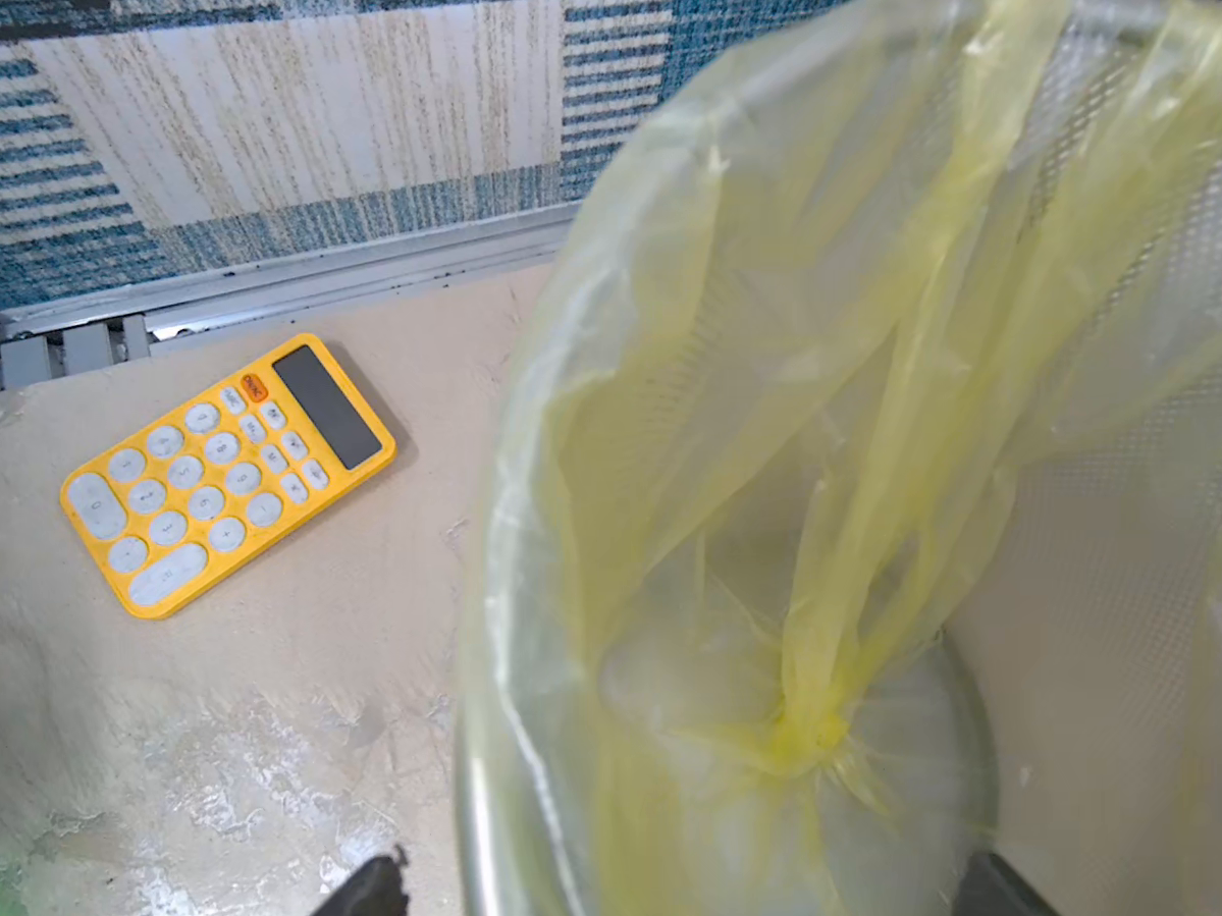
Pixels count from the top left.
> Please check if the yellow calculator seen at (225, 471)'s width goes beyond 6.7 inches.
Nope.
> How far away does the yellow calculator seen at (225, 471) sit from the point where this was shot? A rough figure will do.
Around 14 inches.
